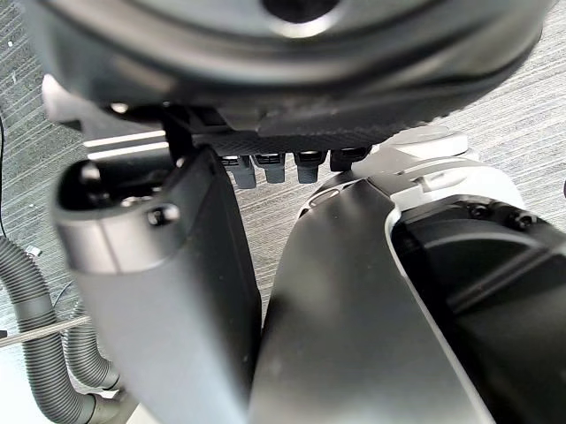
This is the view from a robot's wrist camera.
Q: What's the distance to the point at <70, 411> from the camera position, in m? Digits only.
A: 0.528
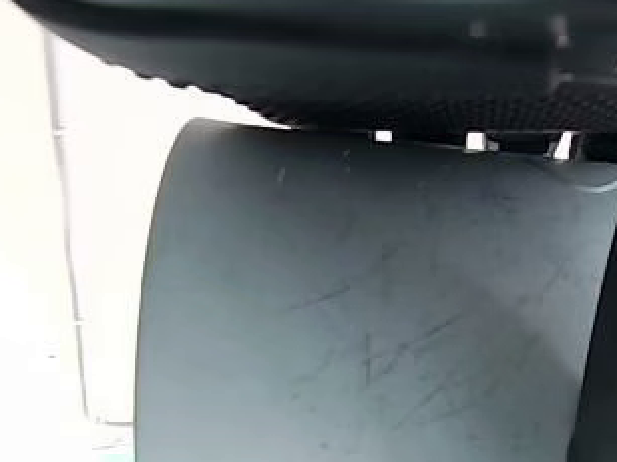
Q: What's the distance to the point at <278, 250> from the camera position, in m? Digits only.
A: 0.076
